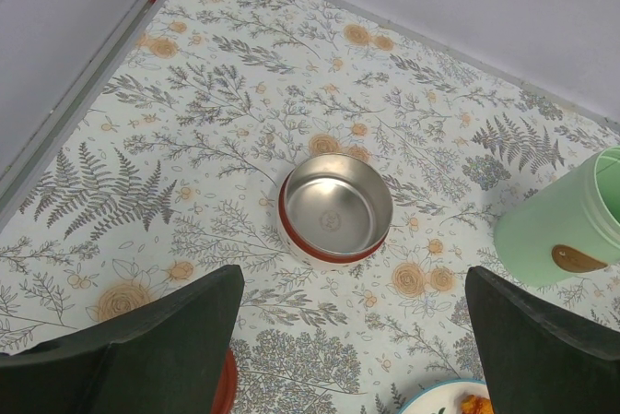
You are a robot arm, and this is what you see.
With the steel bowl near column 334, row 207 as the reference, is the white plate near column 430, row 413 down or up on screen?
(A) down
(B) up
A
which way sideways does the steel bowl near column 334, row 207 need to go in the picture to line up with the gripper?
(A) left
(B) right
B
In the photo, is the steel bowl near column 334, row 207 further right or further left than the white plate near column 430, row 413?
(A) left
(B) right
A
